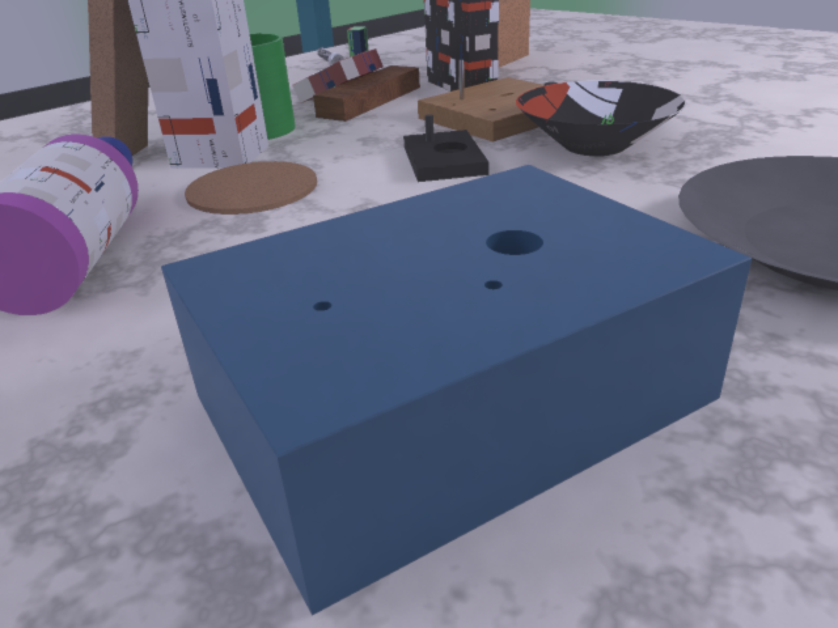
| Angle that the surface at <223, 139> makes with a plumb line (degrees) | 0 |
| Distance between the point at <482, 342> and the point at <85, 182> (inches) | 11.1 |
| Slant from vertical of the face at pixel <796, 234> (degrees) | 90 |
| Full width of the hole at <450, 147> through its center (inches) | 1.0 |
